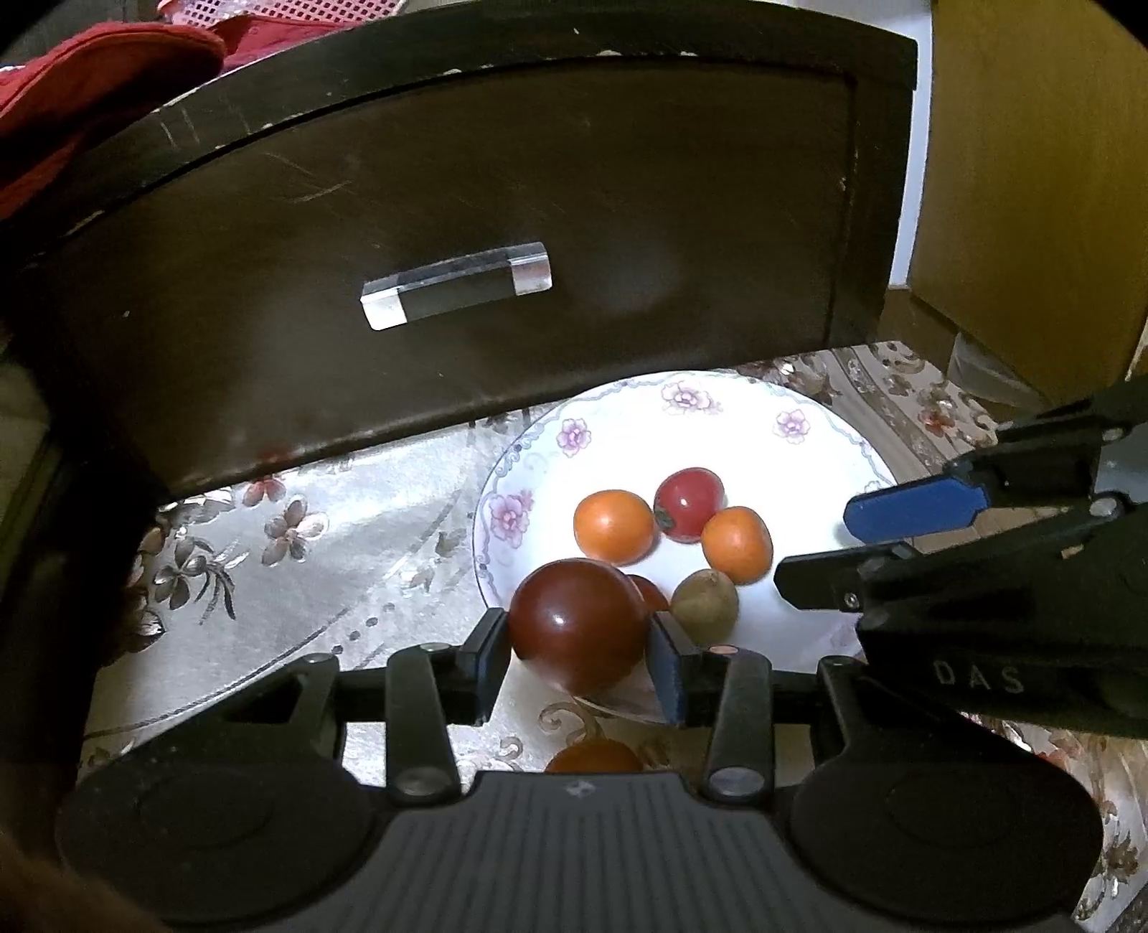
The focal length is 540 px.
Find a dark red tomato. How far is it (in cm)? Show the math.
Position in the image: (687, 497)
Opposite edges: (665, 533), (709, 470)
Size in the image = sqrt((709 - 665)^2 + (533 - 470)^2) = 77 px
True size: about 3.3 cm
Depth = focal length * true size / size in the image = 540 * 3.3 / 77 = 23.1 cm
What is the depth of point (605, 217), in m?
0.236
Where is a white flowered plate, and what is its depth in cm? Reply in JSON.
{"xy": [783, 455], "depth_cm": 24.7}
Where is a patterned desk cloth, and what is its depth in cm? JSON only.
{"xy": [349, 555], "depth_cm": 24.9}
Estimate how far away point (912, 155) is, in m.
0.585
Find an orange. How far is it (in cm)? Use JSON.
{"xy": [735, 539], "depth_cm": 19.6}
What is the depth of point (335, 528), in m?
0.261
